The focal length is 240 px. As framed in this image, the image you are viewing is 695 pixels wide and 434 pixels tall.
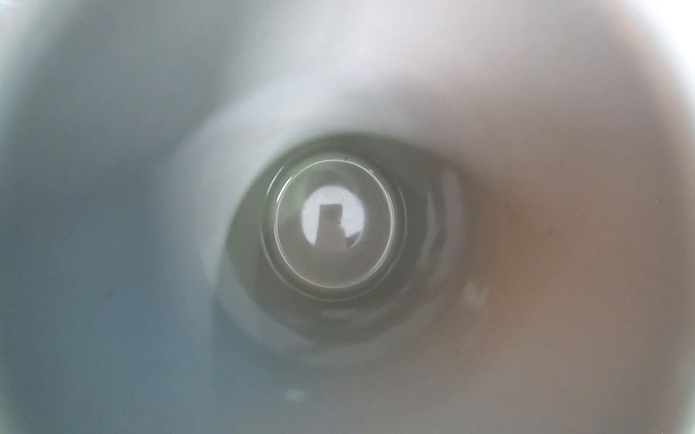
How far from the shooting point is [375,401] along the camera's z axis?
0.06 meters

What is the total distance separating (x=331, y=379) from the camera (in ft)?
0.23

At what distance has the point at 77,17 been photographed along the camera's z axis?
0.04 m

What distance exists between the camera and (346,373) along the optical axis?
0.07m

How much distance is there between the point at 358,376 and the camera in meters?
0.07
